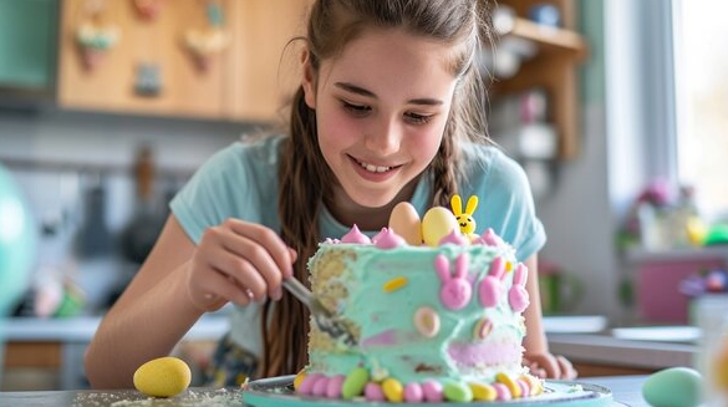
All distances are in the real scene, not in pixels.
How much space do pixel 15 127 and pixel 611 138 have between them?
6.61 feet

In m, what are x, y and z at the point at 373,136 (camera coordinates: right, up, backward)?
(0.01, 0.08, -1.07)

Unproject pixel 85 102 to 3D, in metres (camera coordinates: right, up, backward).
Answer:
(-0.92, 0.33, -2.97)

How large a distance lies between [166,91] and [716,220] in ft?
6.06

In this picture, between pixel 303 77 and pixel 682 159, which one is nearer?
pixel 303 77

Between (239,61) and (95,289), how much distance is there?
3.17ft

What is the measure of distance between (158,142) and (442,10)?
2.36 m

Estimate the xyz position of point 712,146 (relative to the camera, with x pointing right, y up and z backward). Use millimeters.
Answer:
(1072, 176, -2744)

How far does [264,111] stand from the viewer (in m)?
3.26

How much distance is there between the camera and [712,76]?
276 centimetres

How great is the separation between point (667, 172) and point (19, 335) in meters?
2.04

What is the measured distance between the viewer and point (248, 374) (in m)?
1.51

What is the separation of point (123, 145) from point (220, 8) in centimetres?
61

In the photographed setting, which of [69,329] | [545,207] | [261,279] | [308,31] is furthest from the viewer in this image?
[545,207]

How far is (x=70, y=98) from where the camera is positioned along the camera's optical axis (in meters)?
2.95

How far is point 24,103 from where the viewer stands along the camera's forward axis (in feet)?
9.76

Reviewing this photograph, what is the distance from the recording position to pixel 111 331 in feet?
3.86

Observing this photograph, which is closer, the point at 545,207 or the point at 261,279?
the point at 261,279

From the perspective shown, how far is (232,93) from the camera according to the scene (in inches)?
126

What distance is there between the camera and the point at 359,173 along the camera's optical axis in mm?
1142

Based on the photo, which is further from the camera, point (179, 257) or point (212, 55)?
point (212, 55)

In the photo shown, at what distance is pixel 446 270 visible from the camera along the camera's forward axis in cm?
79

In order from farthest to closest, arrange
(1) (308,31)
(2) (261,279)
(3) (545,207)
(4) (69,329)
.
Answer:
(3) (545,207) > (4) (69,329) > (1) (308,31) > (2) (261,279)
